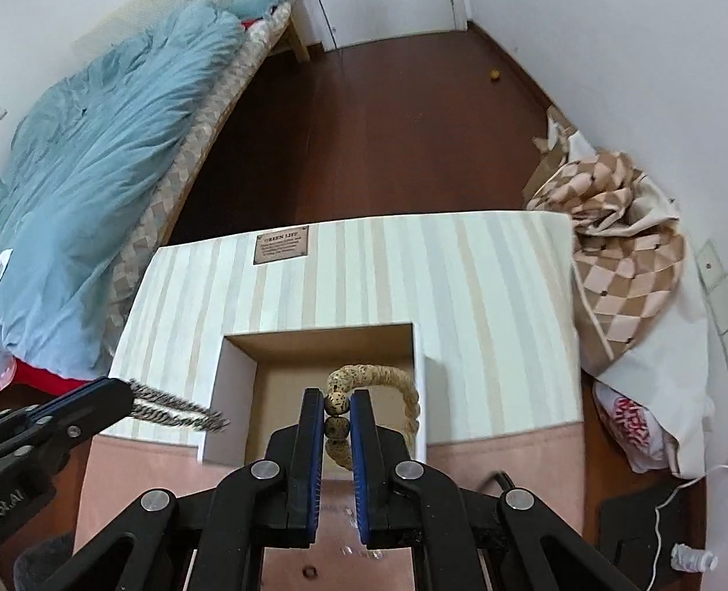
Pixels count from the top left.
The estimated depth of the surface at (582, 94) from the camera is 85 centimeters.
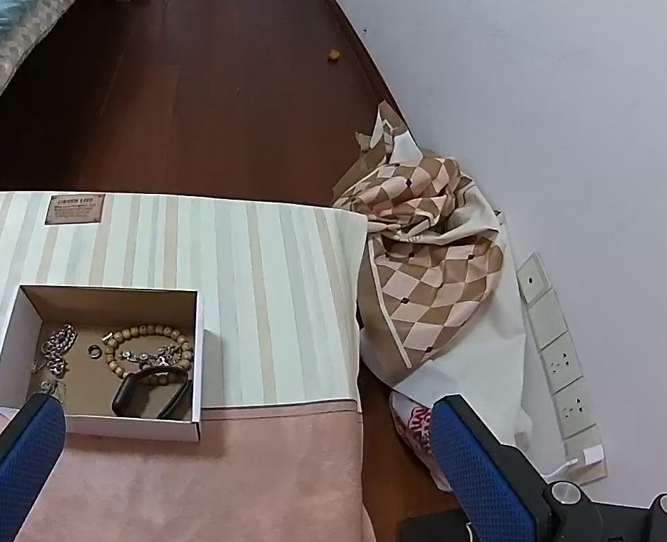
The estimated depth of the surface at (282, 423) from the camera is 39 centimeters.
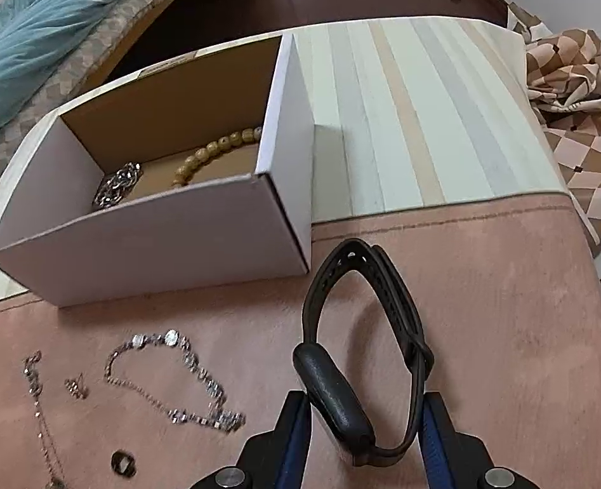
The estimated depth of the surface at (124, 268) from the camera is 18 centimeters.
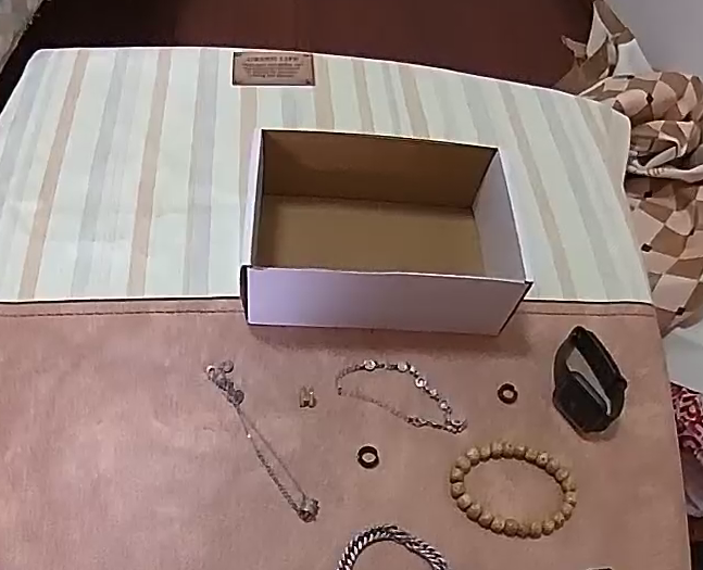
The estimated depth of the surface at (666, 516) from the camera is 41 centimeters.
